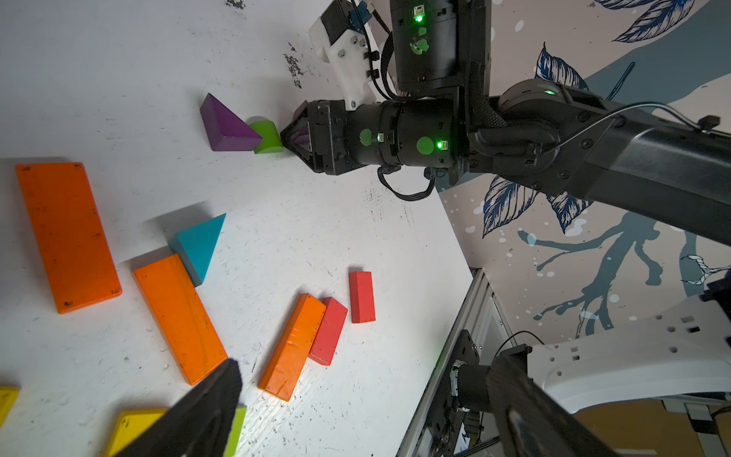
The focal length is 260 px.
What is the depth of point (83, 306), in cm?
16.3
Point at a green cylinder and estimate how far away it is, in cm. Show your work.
Position in the image: (265, 127)
Opposite edges: (263, 120), (269, 153)
Size in the image = √((269 - 263)² + (153 - 120)²) = 34 px
Physical size ≈ 3.6 cm
Distance = focal length · physical size / size in the image = 260 · 3.6 / 34 = 27.5 cm
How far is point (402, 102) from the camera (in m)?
0.229
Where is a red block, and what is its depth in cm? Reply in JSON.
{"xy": [333, 319], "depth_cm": 29.0}
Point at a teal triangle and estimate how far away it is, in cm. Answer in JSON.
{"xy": [194, 243], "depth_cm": 19.8}
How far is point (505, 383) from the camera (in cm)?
8.5
